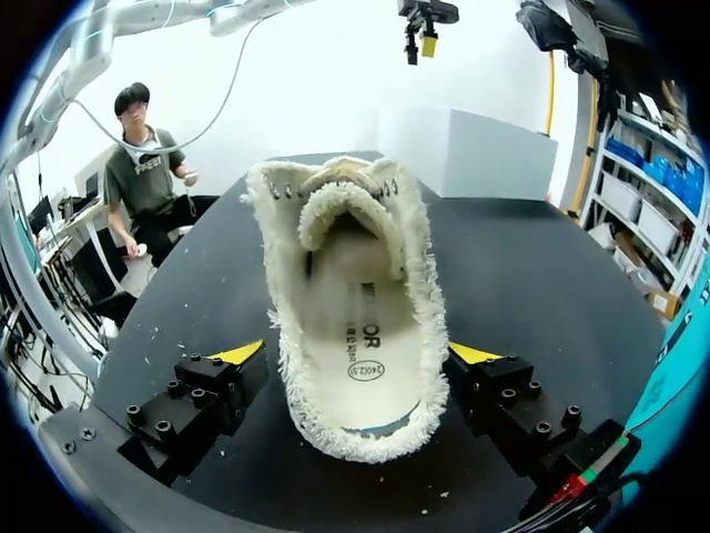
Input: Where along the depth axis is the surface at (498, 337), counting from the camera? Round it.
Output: Maybe 14 cm.
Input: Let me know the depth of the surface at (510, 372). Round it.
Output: It's about 6 cm away.
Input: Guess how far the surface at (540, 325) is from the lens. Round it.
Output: The camera is 14 cm from the surface at (540, 325).
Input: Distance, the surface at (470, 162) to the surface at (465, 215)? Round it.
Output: About 10 cm, straight-line.
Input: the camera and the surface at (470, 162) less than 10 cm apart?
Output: No
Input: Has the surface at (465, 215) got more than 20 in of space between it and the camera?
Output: No
